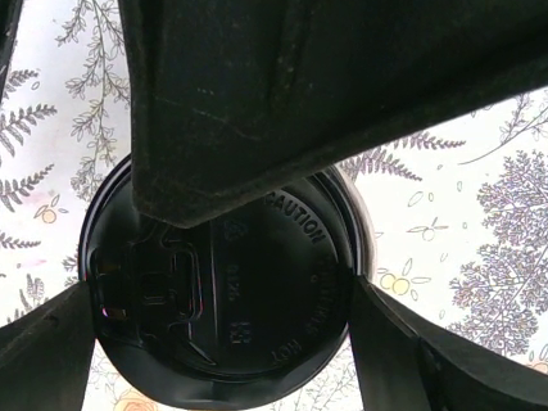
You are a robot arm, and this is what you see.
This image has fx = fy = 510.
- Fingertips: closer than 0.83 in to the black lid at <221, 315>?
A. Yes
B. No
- A.
